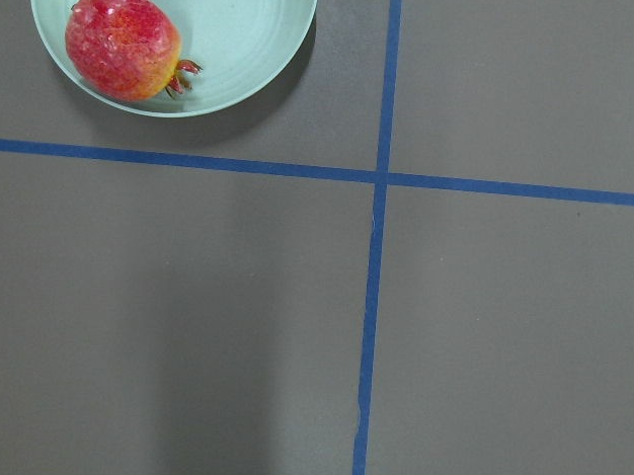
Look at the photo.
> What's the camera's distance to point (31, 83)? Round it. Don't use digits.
thirty-nine centimetres
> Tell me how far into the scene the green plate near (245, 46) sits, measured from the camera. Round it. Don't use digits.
thirty-nine centimetres
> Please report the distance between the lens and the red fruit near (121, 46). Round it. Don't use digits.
thirty-one centimetres
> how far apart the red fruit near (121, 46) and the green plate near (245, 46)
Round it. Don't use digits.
eleven centimetres
